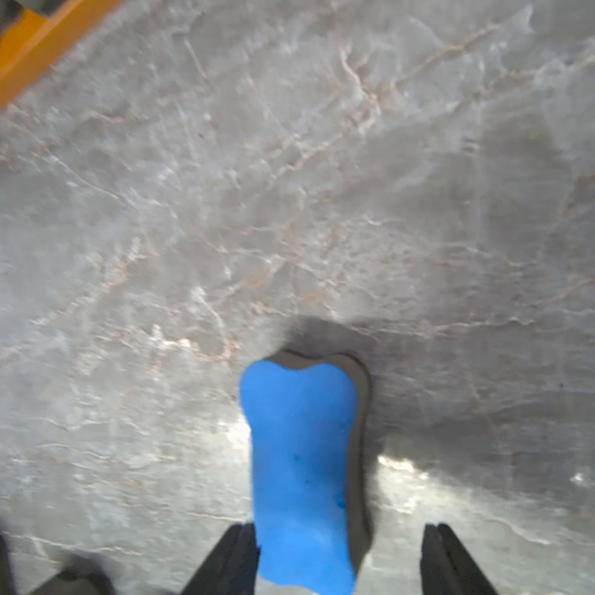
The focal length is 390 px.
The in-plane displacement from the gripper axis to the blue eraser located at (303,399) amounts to 1 cm to the left and 2 cm up.
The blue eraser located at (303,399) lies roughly 4 cm from the fingertips.
